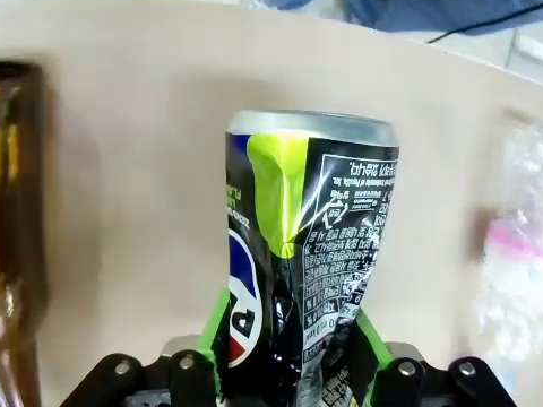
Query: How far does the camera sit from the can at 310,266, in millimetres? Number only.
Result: 104
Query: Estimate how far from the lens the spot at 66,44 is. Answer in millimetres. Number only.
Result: 159
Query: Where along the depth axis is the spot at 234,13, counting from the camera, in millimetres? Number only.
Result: 168
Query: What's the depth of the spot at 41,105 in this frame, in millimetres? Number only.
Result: 159
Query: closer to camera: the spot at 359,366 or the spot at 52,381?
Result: spot at 359,366
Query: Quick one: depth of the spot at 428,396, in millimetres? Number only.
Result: 97
